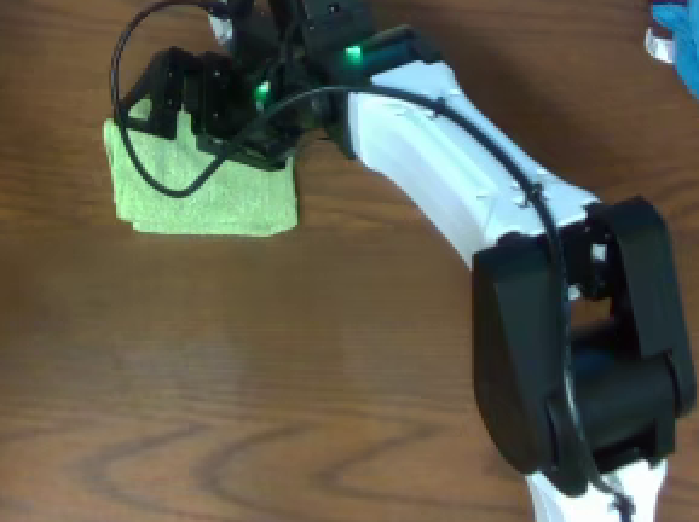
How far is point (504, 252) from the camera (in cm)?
53.4
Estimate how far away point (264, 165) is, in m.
0.881
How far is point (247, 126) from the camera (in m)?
0.822
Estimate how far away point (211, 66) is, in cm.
81.7
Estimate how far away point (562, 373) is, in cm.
53.5
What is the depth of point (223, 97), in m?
0.824
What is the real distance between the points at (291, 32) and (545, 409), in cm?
34.4
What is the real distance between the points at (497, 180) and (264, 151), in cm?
29.8
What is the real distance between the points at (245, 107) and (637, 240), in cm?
35.1
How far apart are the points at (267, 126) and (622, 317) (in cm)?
32.0
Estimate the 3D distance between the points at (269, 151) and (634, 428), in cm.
38.8
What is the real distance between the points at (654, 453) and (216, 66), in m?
0.419
